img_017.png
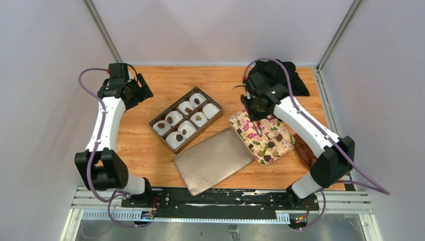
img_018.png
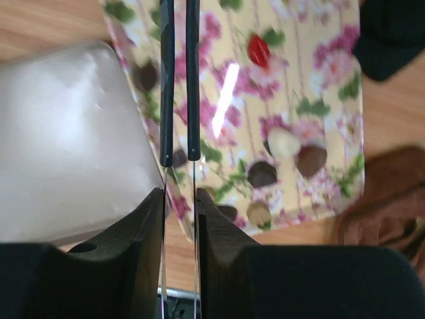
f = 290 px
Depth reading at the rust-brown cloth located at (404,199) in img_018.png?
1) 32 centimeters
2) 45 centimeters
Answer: 1) 32 centimeters
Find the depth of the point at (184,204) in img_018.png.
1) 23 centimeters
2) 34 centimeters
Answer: 2) 34 centimeters
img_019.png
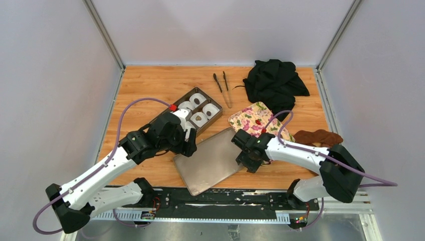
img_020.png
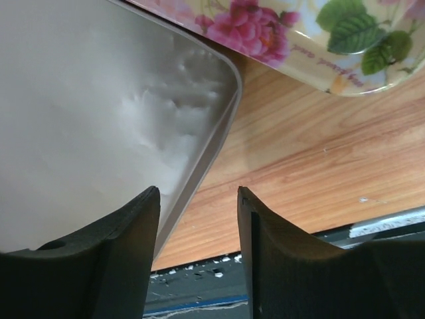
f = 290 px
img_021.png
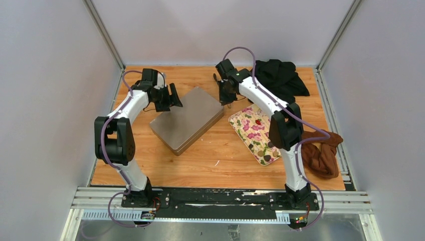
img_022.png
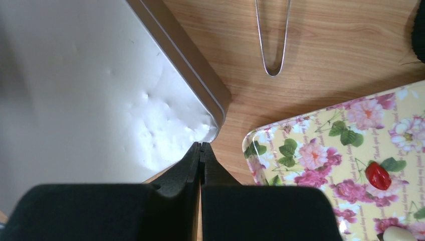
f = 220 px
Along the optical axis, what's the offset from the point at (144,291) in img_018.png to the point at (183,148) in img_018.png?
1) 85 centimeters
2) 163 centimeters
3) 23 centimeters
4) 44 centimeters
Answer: 3) 23 centimeters
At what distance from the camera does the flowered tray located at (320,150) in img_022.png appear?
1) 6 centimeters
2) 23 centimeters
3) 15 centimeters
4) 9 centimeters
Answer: 2) 23 centimeters
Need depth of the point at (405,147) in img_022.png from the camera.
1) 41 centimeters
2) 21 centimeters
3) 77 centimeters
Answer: 2) 21 centimeters
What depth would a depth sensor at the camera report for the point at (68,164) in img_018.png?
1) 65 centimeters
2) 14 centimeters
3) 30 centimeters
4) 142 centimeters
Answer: 3) 30 centimeters
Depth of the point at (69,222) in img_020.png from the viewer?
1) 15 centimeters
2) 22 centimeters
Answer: 2) 22 centimeters
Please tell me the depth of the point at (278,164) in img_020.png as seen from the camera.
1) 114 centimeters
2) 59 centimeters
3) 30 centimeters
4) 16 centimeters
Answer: 4) 16 centimeters
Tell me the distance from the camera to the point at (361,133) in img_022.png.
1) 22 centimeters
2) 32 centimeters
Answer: 1) 22 centimeters
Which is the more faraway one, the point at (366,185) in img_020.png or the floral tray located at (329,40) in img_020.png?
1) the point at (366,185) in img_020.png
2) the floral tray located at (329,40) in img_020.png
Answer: 1) the point at (366,185) in img_020.png
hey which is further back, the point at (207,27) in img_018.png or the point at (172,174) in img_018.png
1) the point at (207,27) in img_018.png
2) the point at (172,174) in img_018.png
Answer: 2) the point at (172,174) in img_018.png
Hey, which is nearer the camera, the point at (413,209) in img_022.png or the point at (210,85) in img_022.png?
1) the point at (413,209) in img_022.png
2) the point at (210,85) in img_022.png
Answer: 2) the point at (210,85) in img_022.png
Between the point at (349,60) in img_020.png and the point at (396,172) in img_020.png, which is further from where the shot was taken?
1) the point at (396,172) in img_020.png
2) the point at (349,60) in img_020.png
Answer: 1) the point at (396,172) in img_020.png
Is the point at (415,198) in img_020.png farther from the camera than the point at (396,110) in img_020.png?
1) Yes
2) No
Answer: 1) Yes
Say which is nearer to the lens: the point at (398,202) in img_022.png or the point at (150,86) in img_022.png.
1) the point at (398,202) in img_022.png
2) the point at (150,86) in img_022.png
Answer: 2) the point at (150,86) in img_022.png
